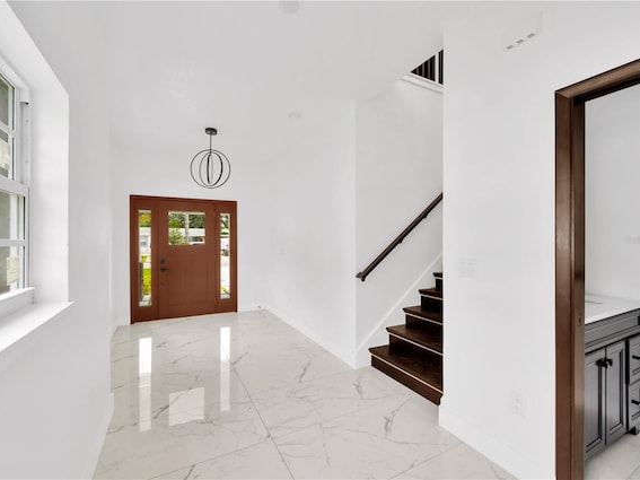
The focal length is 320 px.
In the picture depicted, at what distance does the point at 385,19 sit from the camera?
6.53ft

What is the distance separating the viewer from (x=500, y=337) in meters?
1.85

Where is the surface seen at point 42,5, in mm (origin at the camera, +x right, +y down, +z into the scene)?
(-969, -819, 1075)

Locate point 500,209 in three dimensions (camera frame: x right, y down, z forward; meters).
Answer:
(1.00, -0.17, 1.84)

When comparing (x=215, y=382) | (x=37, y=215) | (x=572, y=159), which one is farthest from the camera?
(x=215, y=382)

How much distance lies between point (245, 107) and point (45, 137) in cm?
221

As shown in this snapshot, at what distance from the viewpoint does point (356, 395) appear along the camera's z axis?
2.60 m

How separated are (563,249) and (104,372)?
8.88 ft

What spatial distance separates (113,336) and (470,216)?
14.1ft

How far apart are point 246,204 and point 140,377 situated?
3153mm

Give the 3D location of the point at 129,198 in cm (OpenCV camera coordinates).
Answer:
(-278, -61, 455)

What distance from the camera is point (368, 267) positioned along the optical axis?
316 centimetres

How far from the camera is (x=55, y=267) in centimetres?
130

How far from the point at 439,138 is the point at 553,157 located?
2155mm

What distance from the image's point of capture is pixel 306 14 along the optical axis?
6.27 ft

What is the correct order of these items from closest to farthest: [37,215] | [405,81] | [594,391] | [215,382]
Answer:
[37,215], [594,391], [215,382], [405,81]

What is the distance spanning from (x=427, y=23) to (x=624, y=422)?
2725 mm

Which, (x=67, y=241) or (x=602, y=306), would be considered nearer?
(x=67, y=241)

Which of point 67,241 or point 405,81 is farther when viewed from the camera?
point 405,81

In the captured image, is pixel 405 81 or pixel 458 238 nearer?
pixel 458 238

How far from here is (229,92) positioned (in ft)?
9.56

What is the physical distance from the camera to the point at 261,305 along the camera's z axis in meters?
5.48

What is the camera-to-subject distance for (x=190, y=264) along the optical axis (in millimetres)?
5017
